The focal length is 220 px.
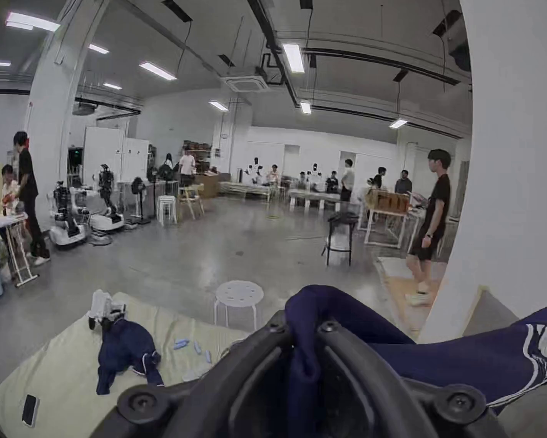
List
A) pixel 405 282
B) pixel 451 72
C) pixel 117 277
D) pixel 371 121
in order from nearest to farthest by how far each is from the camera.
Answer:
pixel 117 277, pixel 405 282, pixel 451 72, pixel 371 121

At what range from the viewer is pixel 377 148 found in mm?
6134

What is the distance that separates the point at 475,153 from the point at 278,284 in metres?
2.183

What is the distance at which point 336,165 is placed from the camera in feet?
21.287

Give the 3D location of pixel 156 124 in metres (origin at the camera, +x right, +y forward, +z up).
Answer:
(-4.593, 7.287, 3.617)

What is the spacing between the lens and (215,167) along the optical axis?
23.924 ft

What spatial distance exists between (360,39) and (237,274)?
517.6 cm

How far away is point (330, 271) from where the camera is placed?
108.27 inches

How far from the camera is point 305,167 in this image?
6.713 m

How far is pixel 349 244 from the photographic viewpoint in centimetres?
287.3

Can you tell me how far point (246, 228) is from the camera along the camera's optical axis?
14.128 ft

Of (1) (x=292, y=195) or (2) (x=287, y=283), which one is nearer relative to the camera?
(2) (x=287, y=283)

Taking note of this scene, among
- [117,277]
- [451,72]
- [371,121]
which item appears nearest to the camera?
[117,277]

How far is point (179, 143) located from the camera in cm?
731.0

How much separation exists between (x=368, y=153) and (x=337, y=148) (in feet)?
3.372

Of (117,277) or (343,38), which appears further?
(343,38)

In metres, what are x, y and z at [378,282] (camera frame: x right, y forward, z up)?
(1.292, 2.438, -0.805)

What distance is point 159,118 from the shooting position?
7244mm

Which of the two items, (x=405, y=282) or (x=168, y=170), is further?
(x=168, y=170)

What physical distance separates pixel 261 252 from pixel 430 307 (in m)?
2.358

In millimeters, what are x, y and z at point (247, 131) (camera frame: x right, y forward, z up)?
(-932, 7016, 2936)

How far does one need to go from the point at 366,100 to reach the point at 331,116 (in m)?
1.423

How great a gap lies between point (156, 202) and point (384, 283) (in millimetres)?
4567
